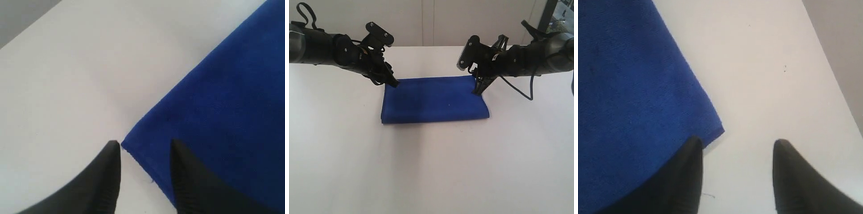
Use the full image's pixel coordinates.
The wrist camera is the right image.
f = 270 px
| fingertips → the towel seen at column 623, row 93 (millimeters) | 86 |
